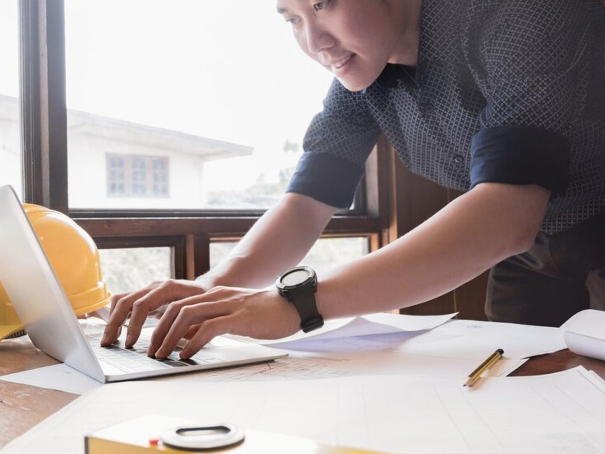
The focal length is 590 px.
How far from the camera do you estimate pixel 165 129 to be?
1.74m

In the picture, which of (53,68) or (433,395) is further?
(53,68)

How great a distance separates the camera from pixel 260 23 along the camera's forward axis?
204 centimetres

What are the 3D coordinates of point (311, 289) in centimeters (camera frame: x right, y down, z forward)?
(1, 8, 78)

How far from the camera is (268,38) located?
206 cm

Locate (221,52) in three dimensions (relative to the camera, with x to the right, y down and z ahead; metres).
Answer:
(-0.26, -0.56, 1.91)

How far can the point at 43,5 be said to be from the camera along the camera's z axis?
1430 mm

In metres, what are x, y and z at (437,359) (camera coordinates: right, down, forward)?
(0.17, 0.16, 0.73)

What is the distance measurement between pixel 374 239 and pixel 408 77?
1.09 m

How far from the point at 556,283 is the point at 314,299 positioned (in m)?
0.74

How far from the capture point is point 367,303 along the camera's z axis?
0.80 meters

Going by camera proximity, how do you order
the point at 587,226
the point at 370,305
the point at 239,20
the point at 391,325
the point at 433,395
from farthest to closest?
the point at 239,20 > the point at 587,226 > the point at 391,325 > the point at 370,305 > the point at 433,395

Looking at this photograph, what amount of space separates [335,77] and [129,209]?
69 centimetres

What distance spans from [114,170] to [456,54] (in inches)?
38.4

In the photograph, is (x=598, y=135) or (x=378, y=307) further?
(x=598, y=135)

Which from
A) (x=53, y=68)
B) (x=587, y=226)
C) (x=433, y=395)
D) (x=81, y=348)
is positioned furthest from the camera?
(x=53, y=68)

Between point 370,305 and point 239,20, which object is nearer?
point 370,305

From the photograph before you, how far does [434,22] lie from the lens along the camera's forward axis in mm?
1100

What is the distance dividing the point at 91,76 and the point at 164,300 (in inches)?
39.1

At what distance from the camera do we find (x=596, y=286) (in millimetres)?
1207

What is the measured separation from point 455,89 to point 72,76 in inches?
39.1

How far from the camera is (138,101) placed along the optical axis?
169 centimetres

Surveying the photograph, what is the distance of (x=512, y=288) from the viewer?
136 centimetres
